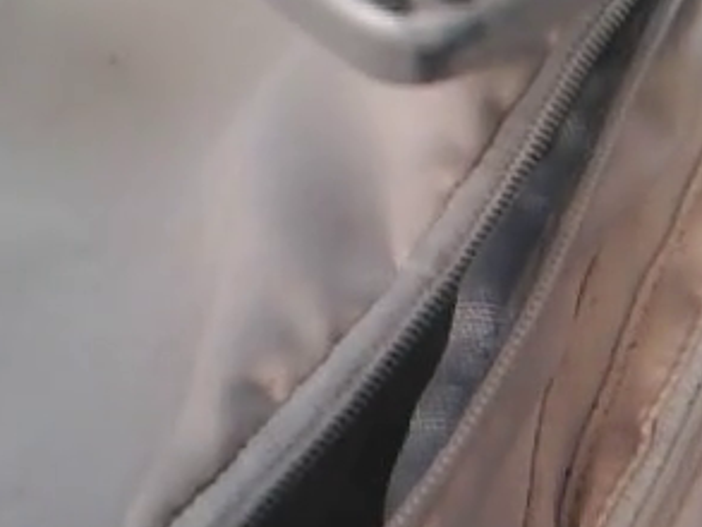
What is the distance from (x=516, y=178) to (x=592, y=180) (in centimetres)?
1.4

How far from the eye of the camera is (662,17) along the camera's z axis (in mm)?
186

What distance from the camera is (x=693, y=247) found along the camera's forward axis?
20.1 cm

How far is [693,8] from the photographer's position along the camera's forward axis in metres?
0.195

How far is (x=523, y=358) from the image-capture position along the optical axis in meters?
0.177

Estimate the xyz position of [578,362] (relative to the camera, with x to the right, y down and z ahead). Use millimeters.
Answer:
(37, 16, 191)

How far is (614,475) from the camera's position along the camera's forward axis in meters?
0.190

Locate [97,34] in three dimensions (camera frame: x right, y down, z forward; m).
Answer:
(-0.057, -0.052, 0.282)

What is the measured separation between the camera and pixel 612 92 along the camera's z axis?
0.184 meters

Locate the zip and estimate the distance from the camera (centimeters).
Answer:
(470, 238), 17.5 centimeters

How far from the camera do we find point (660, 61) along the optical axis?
0.192 m

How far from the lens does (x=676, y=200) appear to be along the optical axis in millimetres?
204
